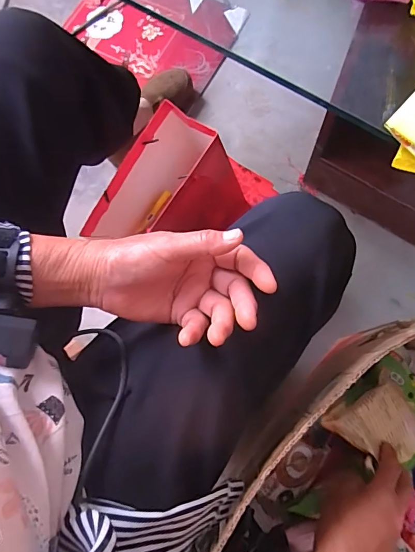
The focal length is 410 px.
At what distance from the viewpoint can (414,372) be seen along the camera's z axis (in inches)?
21.21

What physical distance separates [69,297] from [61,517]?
5.86 inches

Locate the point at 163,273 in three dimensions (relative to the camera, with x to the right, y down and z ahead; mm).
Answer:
(-33, -2, 318)

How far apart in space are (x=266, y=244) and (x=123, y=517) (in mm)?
232

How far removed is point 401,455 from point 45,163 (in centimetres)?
53.1

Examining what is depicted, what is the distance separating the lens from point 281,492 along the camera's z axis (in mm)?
496

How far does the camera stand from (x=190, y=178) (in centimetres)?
45.6

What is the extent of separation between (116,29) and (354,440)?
99.7 centimetres

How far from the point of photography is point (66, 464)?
306 millimetres

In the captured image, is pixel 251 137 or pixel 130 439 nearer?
pixel 130 439

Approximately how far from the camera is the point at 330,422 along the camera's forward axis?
480mm

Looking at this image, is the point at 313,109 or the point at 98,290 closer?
the point at 98,290

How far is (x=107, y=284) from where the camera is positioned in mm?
319

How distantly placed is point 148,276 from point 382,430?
355mm

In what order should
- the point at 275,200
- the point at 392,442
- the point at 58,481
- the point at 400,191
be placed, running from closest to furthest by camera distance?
the point at 58,481 → the point at 275,200 → the point at 392,442 → the point at 400,191

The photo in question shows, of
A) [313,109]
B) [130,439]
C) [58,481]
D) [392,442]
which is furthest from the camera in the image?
[313,109]

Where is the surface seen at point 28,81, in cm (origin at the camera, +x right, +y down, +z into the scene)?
(-15.9, -17.4, 36.3)

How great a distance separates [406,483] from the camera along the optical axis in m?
0.436

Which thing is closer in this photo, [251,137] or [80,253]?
[80,253]

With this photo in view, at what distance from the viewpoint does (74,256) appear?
1.045ft

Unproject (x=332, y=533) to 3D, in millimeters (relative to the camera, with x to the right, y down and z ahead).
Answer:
(114, 231, 382)

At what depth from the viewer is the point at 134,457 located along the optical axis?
333 mm

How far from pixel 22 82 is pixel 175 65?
0.629 metres
